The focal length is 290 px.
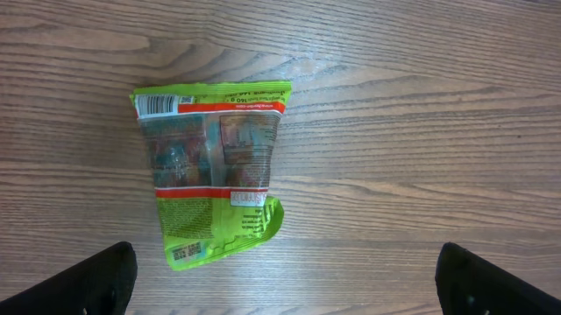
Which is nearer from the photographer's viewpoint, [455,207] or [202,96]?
[202,96]

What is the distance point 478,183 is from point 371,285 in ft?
0.596

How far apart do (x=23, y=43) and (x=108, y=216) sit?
0.168 meters

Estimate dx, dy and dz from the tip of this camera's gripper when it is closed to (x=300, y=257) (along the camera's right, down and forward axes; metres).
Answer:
(0.023, 0.081, 0.234)

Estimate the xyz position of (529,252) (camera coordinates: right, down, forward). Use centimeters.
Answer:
(33.8, 12.8, 38.3)

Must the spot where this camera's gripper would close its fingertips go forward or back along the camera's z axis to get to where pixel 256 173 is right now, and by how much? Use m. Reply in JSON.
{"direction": "forward", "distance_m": 0.141}

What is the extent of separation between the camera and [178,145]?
0.812ft

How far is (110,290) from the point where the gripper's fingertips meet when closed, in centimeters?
5.1

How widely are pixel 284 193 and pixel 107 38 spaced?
0.724ft

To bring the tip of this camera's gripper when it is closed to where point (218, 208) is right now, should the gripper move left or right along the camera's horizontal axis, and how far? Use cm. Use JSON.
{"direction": "left", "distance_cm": 5.4}

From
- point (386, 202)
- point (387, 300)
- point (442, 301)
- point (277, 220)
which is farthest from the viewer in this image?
point (387, 300)

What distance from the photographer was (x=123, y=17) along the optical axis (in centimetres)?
24.6

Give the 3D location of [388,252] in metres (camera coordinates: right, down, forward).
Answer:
(0.131, 0.115, 0.346)

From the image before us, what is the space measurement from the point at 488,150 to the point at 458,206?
2.92 inches

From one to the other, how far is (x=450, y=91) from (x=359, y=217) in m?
0.172

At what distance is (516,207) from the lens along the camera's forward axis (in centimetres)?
36.2

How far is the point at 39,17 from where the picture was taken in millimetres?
237

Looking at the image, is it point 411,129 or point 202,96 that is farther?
point 411,129

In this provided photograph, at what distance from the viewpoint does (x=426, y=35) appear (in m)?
0.292

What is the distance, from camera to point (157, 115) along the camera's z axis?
245 millimetres

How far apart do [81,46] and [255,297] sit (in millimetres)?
310

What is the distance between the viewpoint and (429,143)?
321mm

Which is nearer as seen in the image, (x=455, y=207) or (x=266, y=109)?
(x=266, y=109)

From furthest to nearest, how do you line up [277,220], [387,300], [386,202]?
[387,300] → [386,202] → [277,220]

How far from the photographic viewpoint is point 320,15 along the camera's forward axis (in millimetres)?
272

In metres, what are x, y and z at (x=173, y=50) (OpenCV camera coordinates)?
(-0.099, -0.099, 0.259)

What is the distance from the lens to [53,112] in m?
0.254
